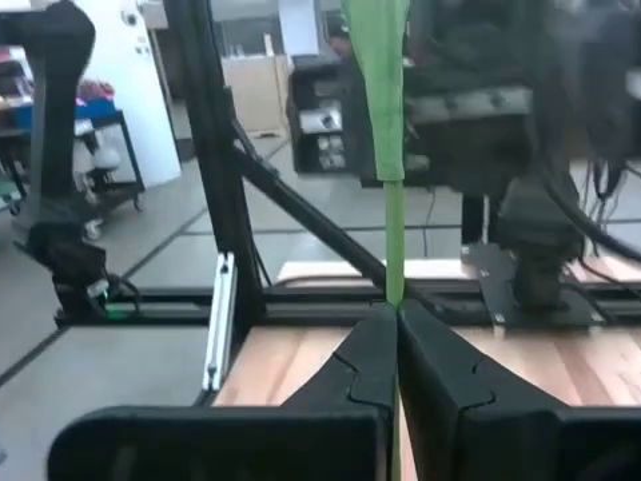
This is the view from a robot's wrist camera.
<question>which one closer to camera, the surface at (374,321) or the surface at (245,235)?</question>
<answer>surface at (374,321)</answer>
<question>Estimate depth: the surface at (127,62). Give it in centimetres. Leave out the unit.</question>
<answer>349</answer>
<question>What's the depth to the surface at (283,332) in centimetres? Leave out the unit.</question>
<answer>55</answer>
<question>Please estimate how far the surface at (637,189) lies from the surface at (374,321). Give it in centimetres. Leave out the unit.</question>
<answer>374</answer>
<question>Camera distance of the surface at (637,189) in centimetres? Leave out the unit.</question>
<answer>300</answer>
<question>Could you figure out which of the surface at (625,297) and the surface at (387,313) is farther away?</question>
<answer>surface at (625,297)</answer>
<question>Tell me the distance between the surface at (387,313) and the surface at (283,332). Give it in centimetres. Leave out the unit.</question>
<answer>47</answer>
<question>Roughly how far is the surface at (127,62) from the surface at (625,297) in the actual scene in centimetres? Leave out the unit.</question>
<answer>382</answer>
